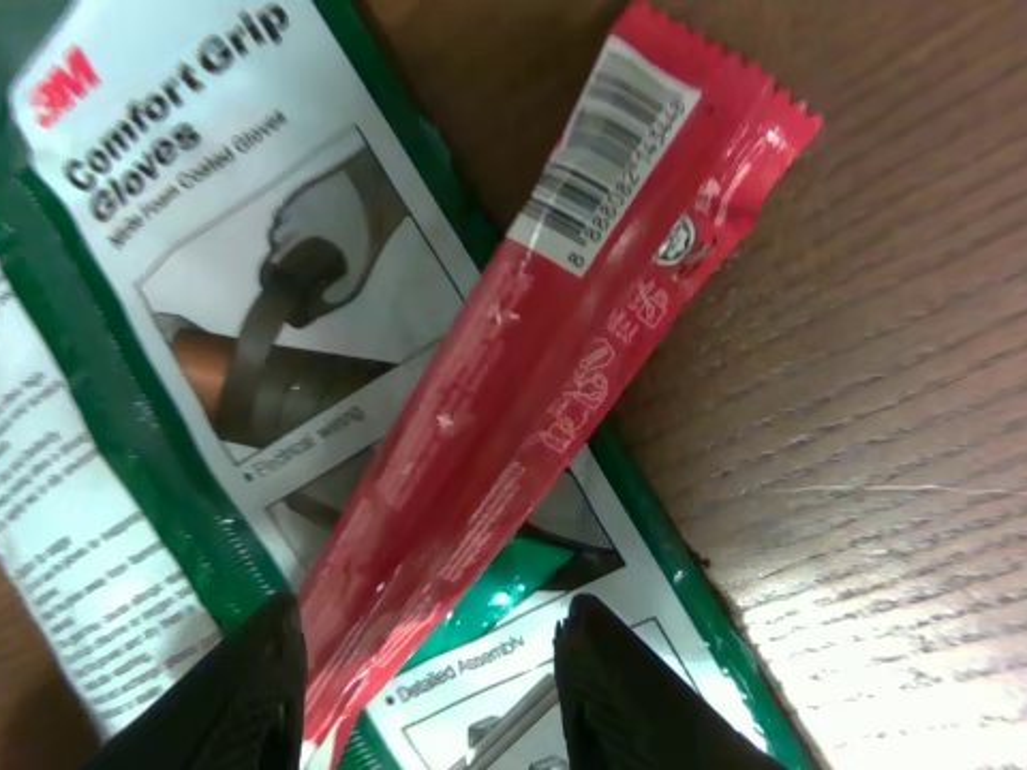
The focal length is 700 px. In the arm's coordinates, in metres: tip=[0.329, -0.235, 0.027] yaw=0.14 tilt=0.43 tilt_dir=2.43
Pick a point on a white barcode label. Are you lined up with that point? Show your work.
White barcode label: at (636, 105)
Going straight down, the gripper lands at: (444, 589)
Error right in the picture ≈ 0.025 m
Error up in the picture ≈ 0.072 m
Picture right, in the arm's axes = (cos(yaw), sin(yaw)) = (cos(0.14), sin(0.14)) = (0.990, 0.140)
Picture up, in the arm's axes = (-sin(yaw), cos(yaw)) = (-0.140, 0.990)
Move = error right * picture right + error up * picture up = 0.025 * (0.990, 0.140) + 0.072 * (-0.140, 0.990) = (0.015, 0.075) m
Goal = tip + move = (0.329, -0.235) + (0.015, 0.075) = (0.344, -0.160) m
Distance to move = sqrt(0.015^2 + 0.075^2) = 0.076 m
Lined up (within 0.02 m)? 0.076 >= 0.02, so no
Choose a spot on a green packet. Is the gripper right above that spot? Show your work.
Green packet: at (142, 232)
Going straight down, the gripper lands at: (444, 589)
Error right in the picture ≈ -0.060 m
Error up in the picture ≈ 0.057 m
Picture right, in the arm's axes = (cos(yaw), sin(yaw)) = (cos(0.14), sin(0.14)) = (0.990, 0.140)
Picture up, in the arm's axes = (-sin(yaw), cos(yaw)) = (-0.140, 0.990)
Move = error right * picture right + error up * picture up = -0.060 * (0.990, 0.140) + 0.057 * (-0.140, 0.990) = (-0.067, 0.048) m
Goal = tip + move = (0.329, -0.235) + (-0.067, 0.048) = (0.262, -0.187) m
Distance to move = sqrt((-0.067)^2 + 0.048^2) = 0.082 m
Lined up (within 0.02 m)? 0.082 >= 0.02, so no
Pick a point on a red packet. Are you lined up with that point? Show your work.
Red packet: at (687, 135)
Going straight down, the gripper lands at: (444, 589)
Error right in the picture ≈ 0.032 m
Error up in the picture ≈ 0.067 m
Picture right, in the arm's axes = (cos(yaw), sin(yaw)) = (cos(0.14), sin(0.14)) = (0.990, 0.140)
Picture up, in the arm's axes = (-sin(yaw), cos(yaw)) = (-0.140, 0.990)
Move = error right * picture right + error up * picture up = 0.032 * (0.990, 0.140) + 0.067 * (-0.140, 0.990) = (0.022, 0.071) m
Goal = tip + move = (0.329, -0.235) + (0.022, 0.071) = (0.351, -0.164) m
Distance to move = sqrt(0.022^2 + 0.071^2) = 0.074 m
Lined up (within 0.02 m)? 0.074 >= 0.02, so no
